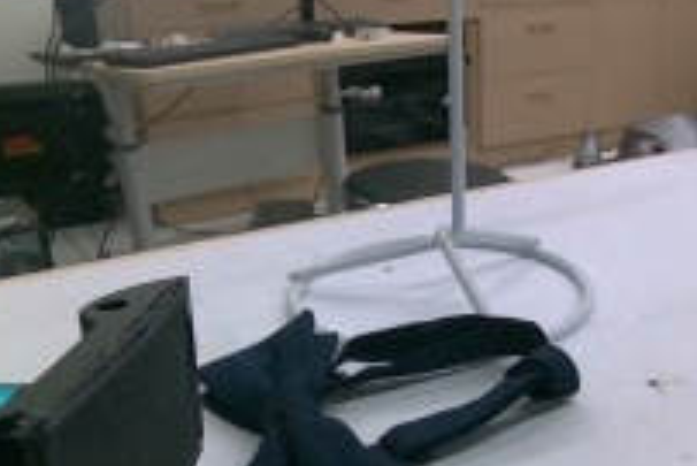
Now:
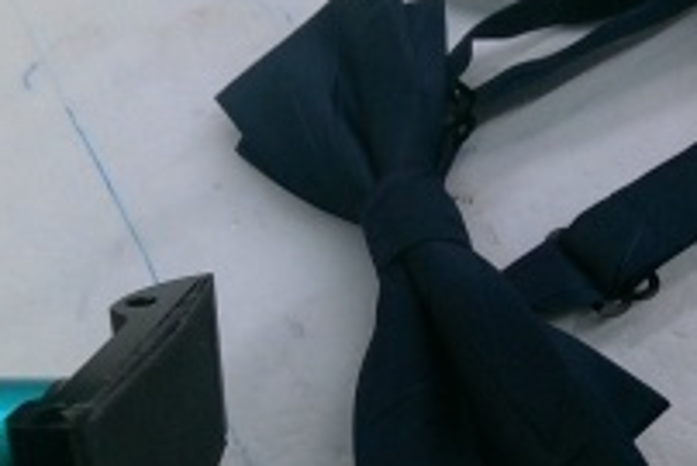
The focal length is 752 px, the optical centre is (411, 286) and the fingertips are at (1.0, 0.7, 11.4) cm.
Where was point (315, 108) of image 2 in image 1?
[252, 368]
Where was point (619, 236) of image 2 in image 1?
[411, 432]
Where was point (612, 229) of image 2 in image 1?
[408, 429]
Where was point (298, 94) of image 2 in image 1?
[244, 363]
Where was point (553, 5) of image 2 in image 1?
[393, 339]
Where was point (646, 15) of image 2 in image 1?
[448, 354]
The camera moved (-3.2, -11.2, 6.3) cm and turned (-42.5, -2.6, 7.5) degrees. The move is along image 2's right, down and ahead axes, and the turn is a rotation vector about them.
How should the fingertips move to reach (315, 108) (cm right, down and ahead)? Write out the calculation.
Same point in image 1: (252, 368)
Lens distortion: small
With the camera's turn undone = (252, 368) rotated by (42.5, 2.6, -7.5) degrees = (230, -236)
Parallax in y = -236 - 108 = -344 px
Pixels from centre = -236 - 286 = -522 px
Depth = (focal length * move down - pixels from centre * move ahead) / parallax = (752 * (-11.2) - (-522) * 6.3) / (-344) = (-8422.4 - (-3288.6)) / (-344) = -5133.8 / (-344) = 14.9 cm
Right of the camera = (x - centre x) * depth / focal length = (315 - 411) * 14.9 / 752 = -1.9 cm
Down from the camera = (y - centre y) * depth / focal length = (108 - 286) * 14.9 / 752 = -3.5 cm
From the fingertips = (right, down, depth) - fingertips = (-1.9, -3.5, 14.9) - (1.0, 0.7, 11.4) = (-2.9, -4.2, 3.5) cm
Between the fingers? no
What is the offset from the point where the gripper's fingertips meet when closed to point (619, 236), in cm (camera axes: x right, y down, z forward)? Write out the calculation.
Same point in image 1: (411, 432)
Lens distortion: small
With the camera's turn undone = (411, 432) rotated by (42.5, 2.6, -7.5) degrees = (429, -178)
Parallax in y = -178 - 236 = -414 px
Pixels from centre = -178 - 286 = -464 px
Depth = (focal length * move down - pixels from centre * move ahead) / parallax = (752 * (-11.2) - (-464) * 6.3) / (-414) = (-8422.4 - (-2923.2)) / (-414) = -5499.2 / (-414) = 13.3 cm
Right of the camera = (x - centre x) * depth / focal length = (619 - 411) * 13.3 / 752 = 3.7 cm
Down from the camera = (y - centre y) * depth / focal length = (236 - 286) * 13.3 / 752 = -0.9 cm
From the fingertips = (right, down, depth) - fingertips = (3.7, -0.9, 13.3) - (1.0, 0.7, 11.4) = (2.7, -1.6, 1.9) cm
Between the fingers? no
